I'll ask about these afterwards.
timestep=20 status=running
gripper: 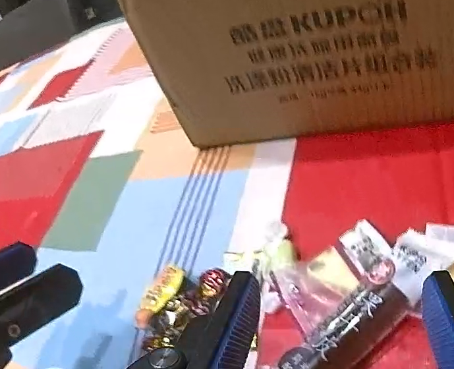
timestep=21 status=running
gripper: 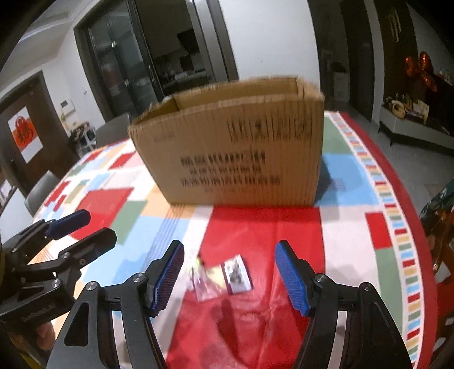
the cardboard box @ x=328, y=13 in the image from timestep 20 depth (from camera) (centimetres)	20.4
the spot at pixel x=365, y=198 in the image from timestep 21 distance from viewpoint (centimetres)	21.0
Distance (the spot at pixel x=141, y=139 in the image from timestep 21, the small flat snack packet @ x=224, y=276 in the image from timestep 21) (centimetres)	19.2
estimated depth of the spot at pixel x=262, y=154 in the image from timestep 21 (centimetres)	17.9
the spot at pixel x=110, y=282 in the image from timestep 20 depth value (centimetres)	26.6
